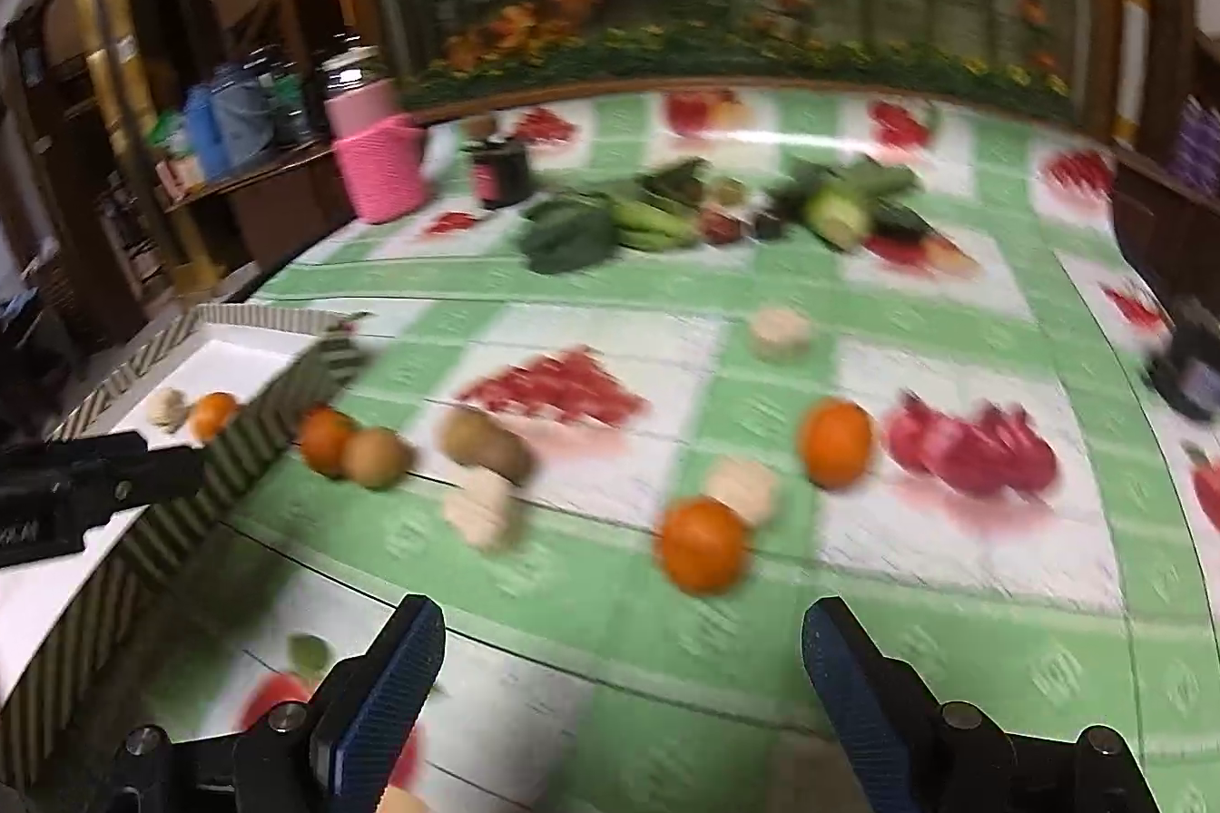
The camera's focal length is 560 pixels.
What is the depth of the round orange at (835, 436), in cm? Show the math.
Real span ~ 3.3 cm
Endpoints: (835, 398), (835, 489)
Span in the image = 489 - 398 = 91 px
Distance from the camera = focal length * real span / span in the image = 560 * 3.3 / 91 = 20.3 cm
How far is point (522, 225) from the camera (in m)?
0.427
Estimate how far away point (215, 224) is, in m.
1.577
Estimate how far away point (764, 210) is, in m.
0.354
